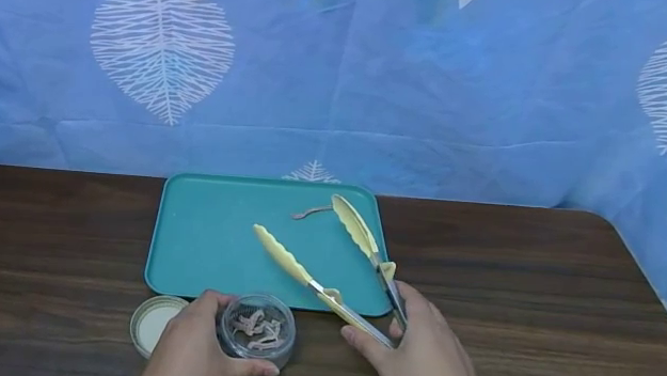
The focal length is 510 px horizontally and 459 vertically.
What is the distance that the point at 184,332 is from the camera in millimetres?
498

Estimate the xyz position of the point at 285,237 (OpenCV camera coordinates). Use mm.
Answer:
(-67, 76, 735)

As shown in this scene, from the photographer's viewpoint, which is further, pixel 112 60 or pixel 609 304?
pixel 609 304

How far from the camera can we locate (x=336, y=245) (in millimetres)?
751

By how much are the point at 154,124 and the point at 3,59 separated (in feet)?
0.692

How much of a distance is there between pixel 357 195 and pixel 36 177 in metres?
0.494

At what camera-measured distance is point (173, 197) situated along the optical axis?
71.0 cm

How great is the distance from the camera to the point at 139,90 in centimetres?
58.2

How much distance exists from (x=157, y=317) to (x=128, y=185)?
258 mm

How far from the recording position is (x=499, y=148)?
70.9 centimetres

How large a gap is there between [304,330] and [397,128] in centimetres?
29.8

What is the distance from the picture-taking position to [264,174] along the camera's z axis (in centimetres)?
75.5

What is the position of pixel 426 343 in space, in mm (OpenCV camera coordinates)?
(76, 150, 512)

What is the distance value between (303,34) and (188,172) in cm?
30.3

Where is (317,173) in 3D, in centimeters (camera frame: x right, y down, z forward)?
(-2.3, -2.4, 76.2)

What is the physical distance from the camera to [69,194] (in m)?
0.707

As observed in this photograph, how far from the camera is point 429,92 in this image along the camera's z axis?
24.18 inches

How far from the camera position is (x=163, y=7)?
494 mm

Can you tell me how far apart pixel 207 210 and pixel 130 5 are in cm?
33.7
